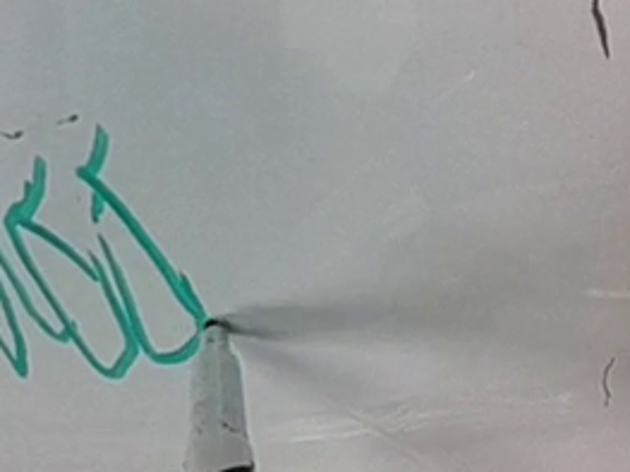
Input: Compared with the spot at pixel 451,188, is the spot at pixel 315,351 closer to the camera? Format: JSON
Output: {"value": false}
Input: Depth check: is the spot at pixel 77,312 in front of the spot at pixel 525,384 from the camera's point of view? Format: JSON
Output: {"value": false}
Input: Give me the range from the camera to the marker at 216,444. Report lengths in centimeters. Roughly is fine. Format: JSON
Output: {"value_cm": 11}
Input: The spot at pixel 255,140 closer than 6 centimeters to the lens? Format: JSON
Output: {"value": false}
